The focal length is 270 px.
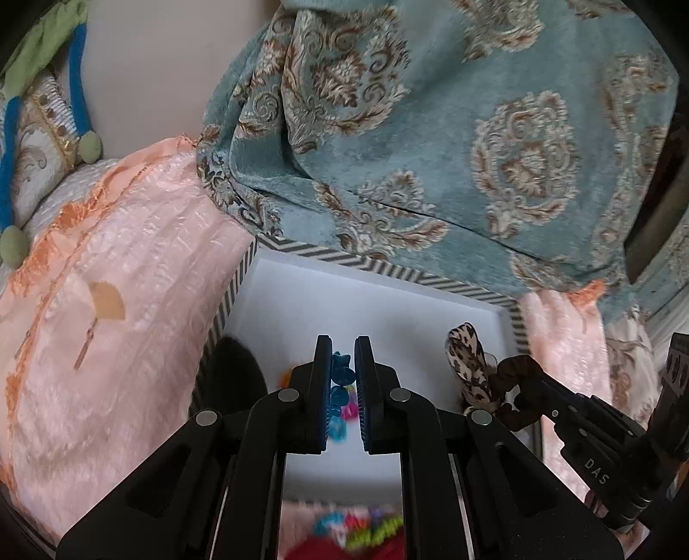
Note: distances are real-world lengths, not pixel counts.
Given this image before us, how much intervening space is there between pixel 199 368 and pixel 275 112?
0.295m

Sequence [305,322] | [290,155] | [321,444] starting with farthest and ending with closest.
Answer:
[290,155] → [305,322] → [321,444]

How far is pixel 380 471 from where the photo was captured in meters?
0.181

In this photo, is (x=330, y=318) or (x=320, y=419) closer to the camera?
(x=320, y=419)

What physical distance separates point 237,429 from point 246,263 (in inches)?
7.68

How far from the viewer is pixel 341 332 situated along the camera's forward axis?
251 mm

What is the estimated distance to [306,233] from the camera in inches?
12.56

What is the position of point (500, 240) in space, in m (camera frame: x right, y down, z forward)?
(0.252, -0.067, 0.364)

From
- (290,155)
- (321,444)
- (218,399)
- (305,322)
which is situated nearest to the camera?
(321,444)

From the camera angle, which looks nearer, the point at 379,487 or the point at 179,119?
the point at 379,487

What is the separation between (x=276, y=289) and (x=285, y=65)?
0.259m

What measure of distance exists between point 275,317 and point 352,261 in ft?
0.315

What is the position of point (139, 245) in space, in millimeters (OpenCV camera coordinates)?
(-236, -43, 245)

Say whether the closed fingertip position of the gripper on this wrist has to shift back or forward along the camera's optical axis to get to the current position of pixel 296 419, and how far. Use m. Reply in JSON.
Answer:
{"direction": "back", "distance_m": 0.060}

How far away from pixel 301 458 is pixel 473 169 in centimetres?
39.0

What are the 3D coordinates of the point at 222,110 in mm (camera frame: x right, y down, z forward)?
(-153, -223, 267)

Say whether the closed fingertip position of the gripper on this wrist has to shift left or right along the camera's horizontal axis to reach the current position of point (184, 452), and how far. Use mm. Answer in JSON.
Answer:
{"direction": "left", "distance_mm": 41}

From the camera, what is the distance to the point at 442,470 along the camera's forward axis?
47 millimetres

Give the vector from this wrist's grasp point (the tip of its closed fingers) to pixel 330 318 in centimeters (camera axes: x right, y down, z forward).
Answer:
(-1.0, 0.0, 12.6)

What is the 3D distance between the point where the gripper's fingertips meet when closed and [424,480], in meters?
0.088

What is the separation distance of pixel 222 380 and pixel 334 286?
154 millimetres

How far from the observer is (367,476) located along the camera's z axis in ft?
0.577

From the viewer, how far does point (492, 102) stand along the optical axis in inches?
10.18

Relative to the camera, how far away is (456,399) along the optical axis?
0.234 meters

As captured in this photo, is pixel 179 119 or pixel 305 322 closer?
pixel 305 322

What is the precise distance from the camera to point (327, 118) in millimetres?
305

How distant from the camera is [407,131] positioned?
29.8 centimetres
